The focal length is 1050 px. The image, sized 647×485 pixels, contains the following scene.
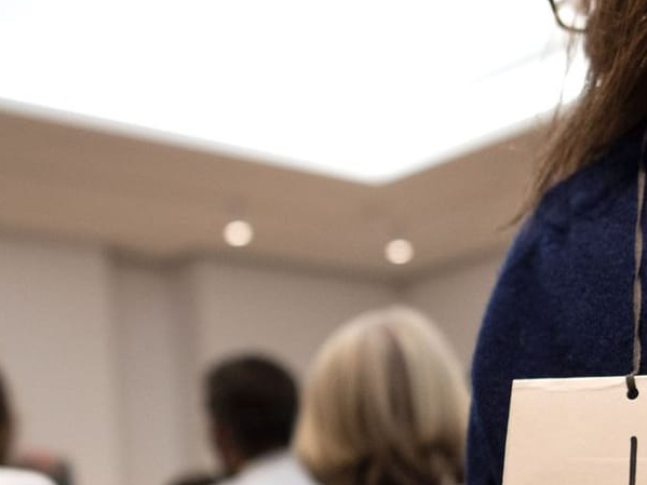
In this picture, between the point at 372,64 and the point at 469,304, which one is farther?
the point at 469,304

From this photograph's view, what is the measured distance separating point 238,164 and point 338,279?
212 centimetres

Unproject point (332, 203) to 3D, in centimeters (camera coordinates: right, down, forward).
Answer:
(5, -15, 442)

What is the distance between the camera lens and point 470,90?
3.70 metres

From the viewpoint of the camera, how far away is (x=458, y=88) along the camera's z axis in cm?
372

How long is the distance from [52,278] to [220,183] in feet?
3.96

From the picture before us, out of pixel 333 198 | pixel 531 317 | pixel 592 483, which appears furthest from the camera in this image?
pixel 333 198

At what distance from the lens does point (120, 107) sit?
3.63 meters

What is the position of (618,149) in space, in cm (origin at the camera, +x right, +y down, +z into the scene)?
(15, -5, 52)

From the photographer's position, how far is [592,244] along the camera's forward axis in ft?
1.62

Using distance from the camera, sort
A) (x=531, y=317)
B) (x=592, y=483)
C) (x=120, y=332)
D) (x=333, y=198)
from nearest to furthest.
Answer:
(x=592, y=483) → (x=531, y=317) → (x=333, y=198) → (x=120, y=332)

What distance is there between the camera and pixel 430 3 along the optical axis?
11.6ft

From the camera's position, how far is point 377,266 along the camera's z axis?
18.8 feet

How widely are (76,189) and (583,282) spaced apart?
12.5 feet

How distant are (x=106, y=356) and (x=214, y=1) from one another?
2.03m

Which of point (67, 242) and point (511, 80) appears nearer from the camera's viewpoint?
point (511, 80)

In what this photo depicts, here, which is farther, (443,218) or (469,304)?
(469,304)

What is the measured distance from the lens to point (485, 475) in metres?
0.50

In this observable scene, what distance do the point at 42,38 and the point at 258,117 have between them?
2.61 ft

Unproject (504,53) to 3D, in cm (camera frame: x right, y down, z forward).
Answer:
(61, -62, 352)

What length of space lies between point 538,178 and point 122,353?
4.82 metres

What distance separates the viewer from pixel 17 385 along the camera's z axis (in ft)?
15.3

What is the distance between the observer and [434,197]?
4320 mm
